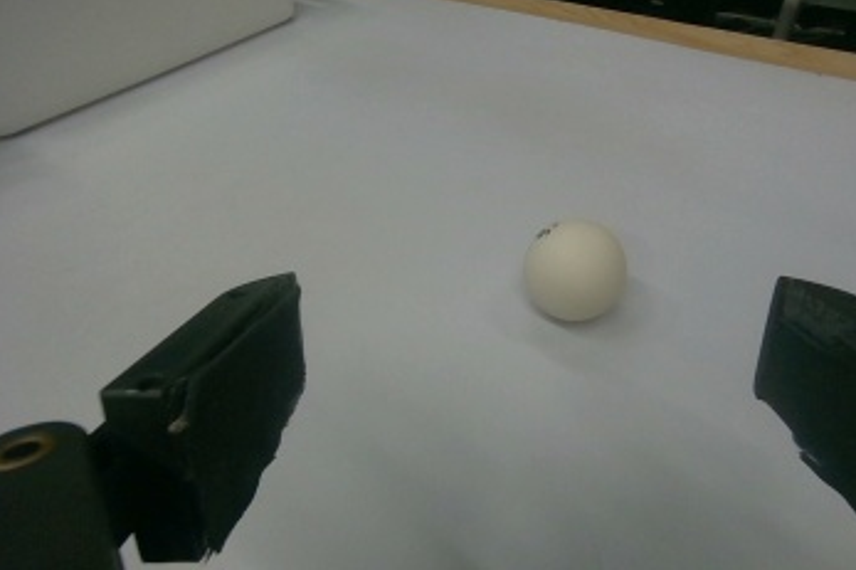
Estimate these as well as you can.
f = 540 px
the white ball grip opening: 4 cm
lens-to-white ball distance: 20 cm
